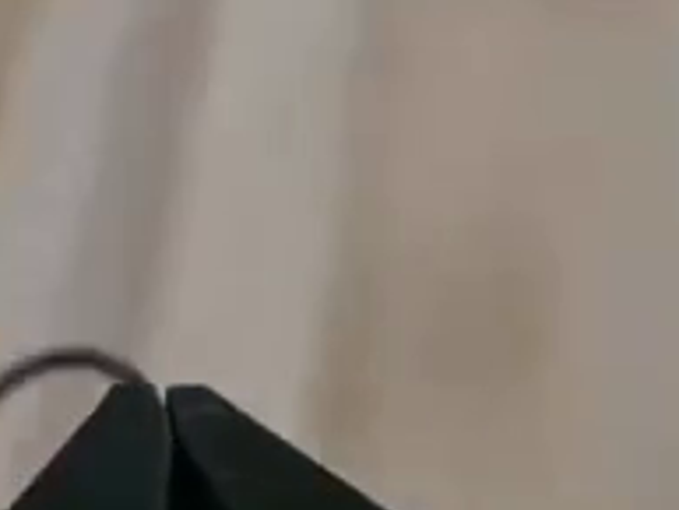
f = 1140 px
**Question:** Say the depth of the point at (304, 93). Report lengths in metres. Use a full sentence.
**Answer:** From where the picture was taken, the point at (304, 93) is about 0.291 m away.

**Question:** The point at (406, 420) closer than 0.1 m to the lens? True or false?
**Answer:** False.

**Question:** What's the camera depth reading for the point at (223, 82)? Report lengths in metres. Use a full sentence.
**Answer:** In camera coordinates, the point at (223, 82) has a depth of 0.280 m.

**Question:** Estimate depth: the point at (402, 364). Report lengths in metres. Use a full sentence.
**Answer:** The point at (402, 364) is at a depth of 0.260 m.

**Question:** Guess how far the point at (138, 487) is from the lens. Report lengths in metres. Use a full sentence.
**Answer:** The point at (138, 487) appears at a camera distance of 0.081 m.

